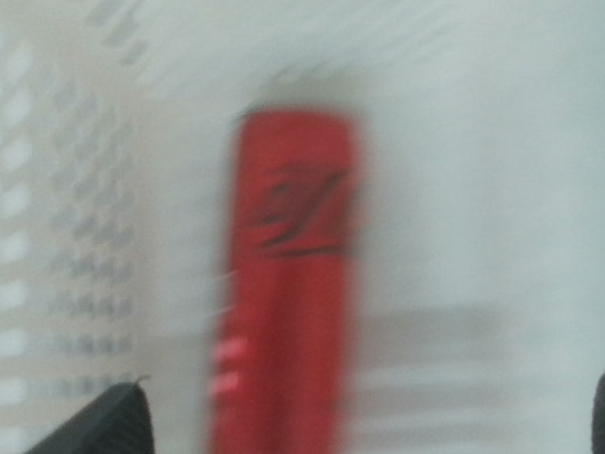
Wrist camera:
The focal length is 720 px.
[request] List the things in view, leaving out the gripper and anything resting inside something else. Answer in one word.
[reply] Basket
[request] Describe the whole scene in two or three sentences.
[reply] A long red object with black markings near its top end lies in a white plastic basket with holes in its side. The dark tips of a gripper show at the lower left and right edges. The picture is quite blurry.
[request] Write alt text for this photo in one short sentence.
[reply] A blurry close-up of a long red object with dark markings in a white basket.
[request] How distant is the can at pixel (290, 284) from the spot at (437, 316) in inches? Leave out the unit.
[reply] 3.3
